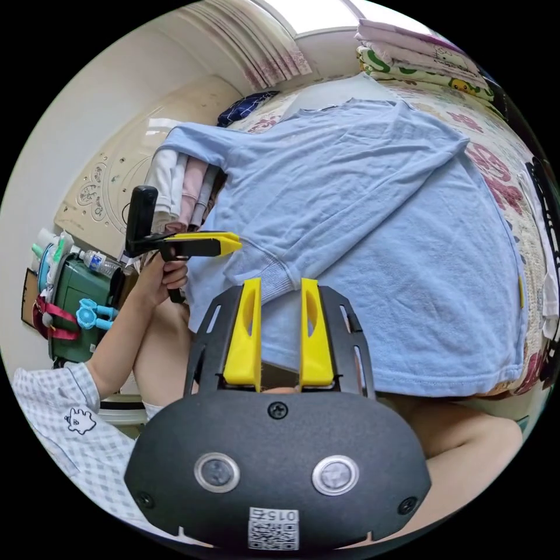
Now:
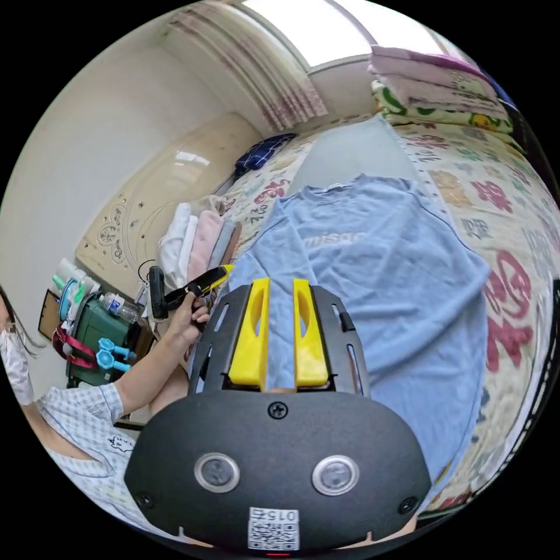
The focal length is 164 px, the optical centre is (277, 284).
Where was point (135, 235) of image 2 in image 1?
[116, 190]
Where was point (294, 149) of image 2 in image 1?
[279, 100]
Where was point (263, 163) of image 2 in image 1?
[248, 113]
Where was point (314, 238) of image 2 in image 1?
[316, 131]
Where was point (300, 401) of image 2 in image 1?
on the gripper
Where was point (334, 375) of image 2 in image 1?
on the gripper
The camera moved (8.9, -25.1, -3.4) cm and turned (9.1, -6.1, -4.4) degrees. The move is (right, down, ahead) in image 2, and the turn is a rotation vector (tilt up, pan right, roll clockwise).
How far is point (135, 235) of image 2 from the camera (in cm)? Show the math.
Match in image 1: (116, 190)
Lens distortion: too large to triangulate
Estimated depth ~ 95.6 cm
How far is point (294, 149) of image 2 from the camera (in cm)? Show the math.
Match in image 1: (279, 100)
Lens distortion: too large to triangulate
Estimated depth ~ 109.4 cm
